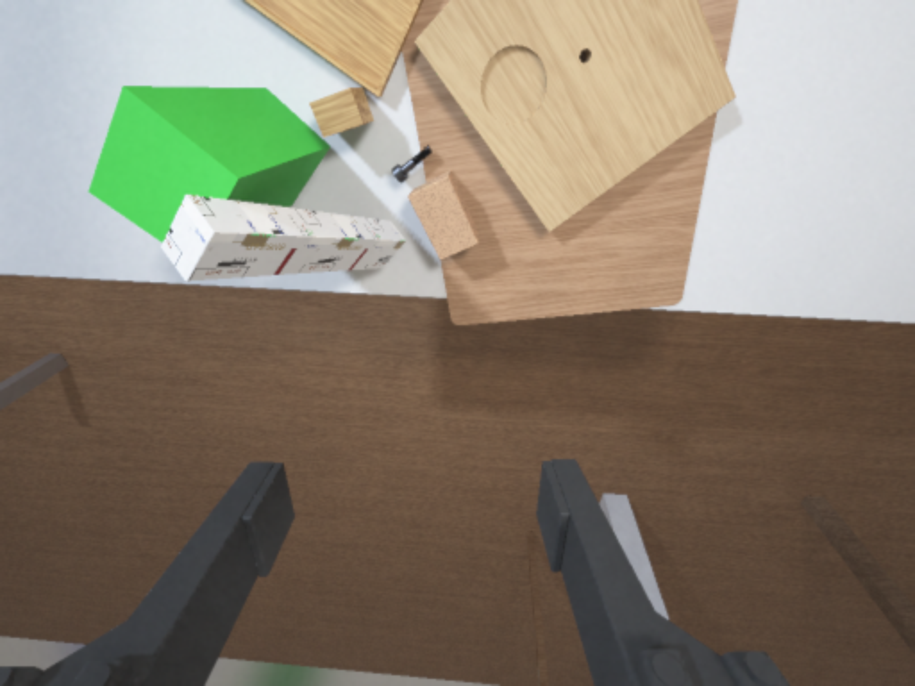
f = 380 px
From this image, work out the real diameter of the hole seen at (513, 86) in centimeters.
5.2 centimeters
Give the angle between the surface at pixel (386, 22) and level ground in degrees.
0°
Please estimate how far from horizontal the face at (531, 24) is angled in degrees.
0°
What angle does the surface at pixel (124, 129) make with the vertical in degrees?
90°
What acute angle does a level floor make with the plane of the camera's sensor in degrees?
34°
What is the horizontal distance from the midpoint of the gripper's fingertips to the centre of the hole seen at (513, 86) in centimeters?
10.7 centimeters
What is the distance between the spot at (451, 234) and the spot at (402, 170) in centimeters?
7.1 centimeters
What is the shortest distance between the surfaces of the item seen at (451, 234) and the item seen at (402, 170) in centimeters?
1.0 centimeters
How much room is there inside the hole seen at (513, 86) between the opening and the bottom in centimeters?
0.4 centimeters
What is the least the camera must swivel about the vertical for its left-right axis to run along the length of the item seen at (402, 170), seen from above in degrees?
36°
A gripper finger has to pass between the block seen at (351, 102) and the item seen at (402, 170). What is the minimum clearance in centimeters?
3.9 centimeters
